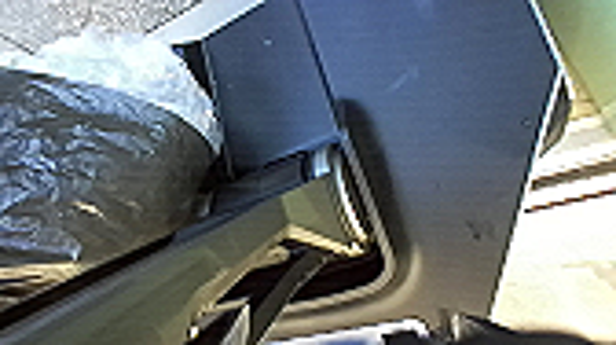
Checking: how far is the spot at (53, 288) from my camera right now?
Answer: That's 18.8cm.
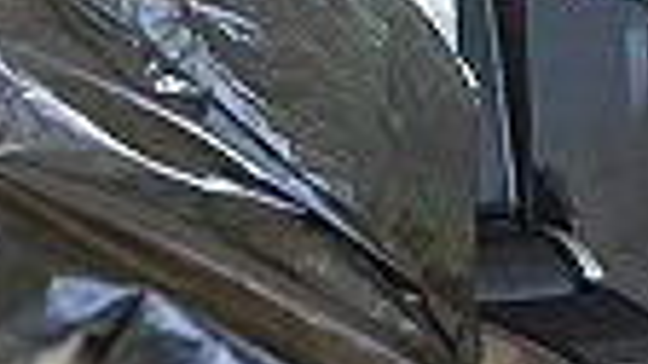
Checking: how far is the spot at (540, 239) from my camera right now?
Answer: That's 42.0cm.
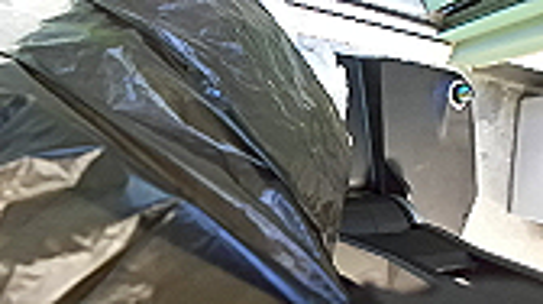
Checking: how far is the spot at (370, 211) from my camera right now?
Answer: That's 40.9cm.
